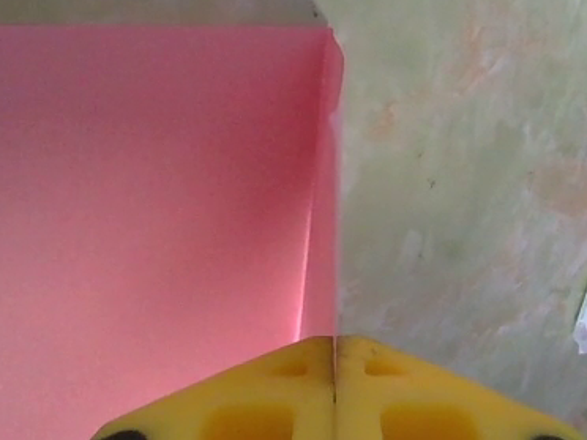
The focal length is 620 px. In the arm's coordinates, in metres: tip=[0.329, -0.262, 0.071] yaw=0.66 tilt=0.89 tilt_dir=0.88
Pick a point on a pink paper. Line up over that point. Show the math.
Pink paper: at (112, 193)
Where the gripper would land: (138, 224)
Offset right in the picture ≈ -0.005 m
Offset up in the picture ≈ 0.009 m
Picture right, in the arm's axes = (cos(yaw), sin(yaw)) = (cos(0.66), sin(0.66)) = (0.790, 0.613)
Picture up, in the arm's axes = (-sin(yaw), cos(yaw)) = (-0.613, 0.790)
Move = offset right * picture right + offset up * picture up = -0.005 * (0.790, 0.613) + 0.009 * (-0.613, 0.790) = (-0.009, 0.004) m
New position = tip + move = (0.329, -0.262) + (-0.009, 0.004) = (0.320, -0.258) m
Length of the move = sqrt((-0.009)^2 + 0.004^2) = 0.010 m
Lined up before the move (within 0.02 m)? 0.010 < 0.02, so yes
